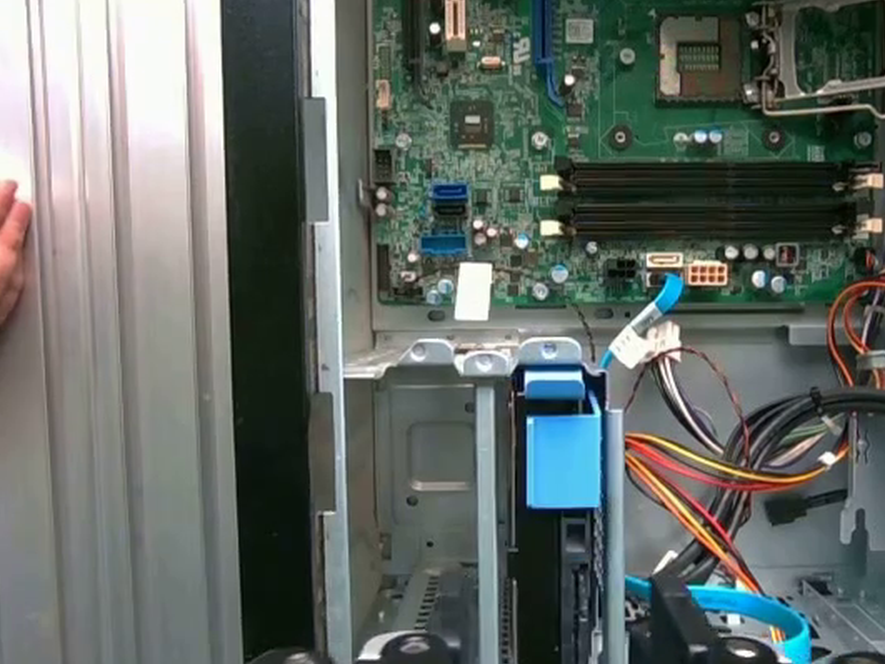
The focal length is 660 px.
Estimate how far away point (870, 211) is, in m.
0.31
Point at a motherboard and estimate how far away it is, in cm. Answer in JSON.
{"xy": [612, 112], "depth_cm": 31.8}
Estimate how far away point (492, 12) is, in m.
0.32
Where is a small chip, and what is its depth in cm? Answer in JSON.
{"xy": [472, 119], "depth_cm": 31.6}
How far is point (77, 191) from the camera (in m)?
0.34
